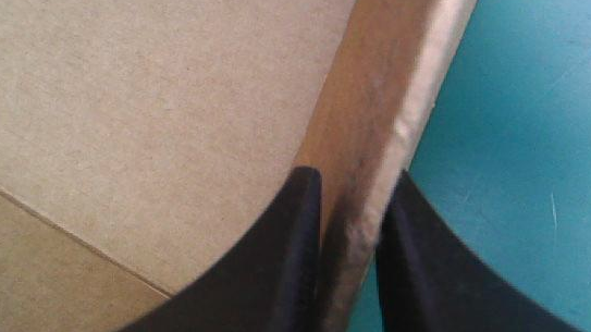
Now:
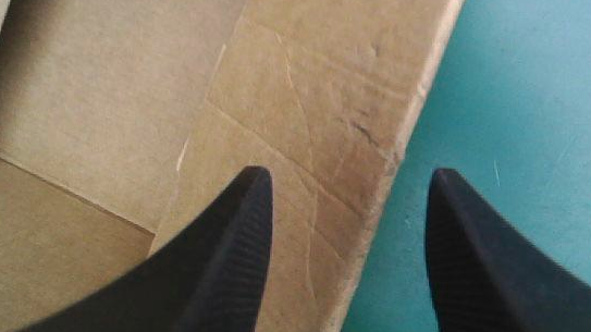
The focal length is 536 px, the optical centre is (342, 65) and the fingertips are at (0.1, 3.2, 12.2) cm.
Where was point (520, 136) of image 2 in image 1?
[590, 163]
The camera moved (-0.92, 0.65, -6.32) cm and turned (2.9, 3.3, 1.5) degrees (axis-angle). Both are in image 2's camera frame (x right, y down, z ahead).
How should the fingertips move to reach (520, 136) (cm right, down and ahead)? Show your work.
Same point in image 1: (590, 163)
Lens distortion: small
Corrected for the turn = (590, 163) rotated by (-2.9, -3.3, -1.5) degrees = (559, 182)
Parallax in y = 182 - 136 = 46 px
Pixels from centre = 182 - 65 = 117 px
Depth = (focal length * move down - pixels from centre * move ahead) / parallax = (536 * 0.65 - 117 * (-6.32)) / 46 = (348.4 - (-739.44)) / 46 = 1087.84 / 46 = 23.6 cm
Right of the camera = (x - centre x) * depth / focal length = (520 - 342) * 23.6 / 536 = 7.8 cm
Down from the camera = (y - centre y) * depth / focal length = (136 - 65) * 23.6 / 536 = 3.1 cm
Offset = (right, down, depth) - fingertips = (7.8, 3.1, 23.6) - (0.1, 3.2, 12.2) = (7.7, -0.1, 11.4) cm
Between the fingers? no
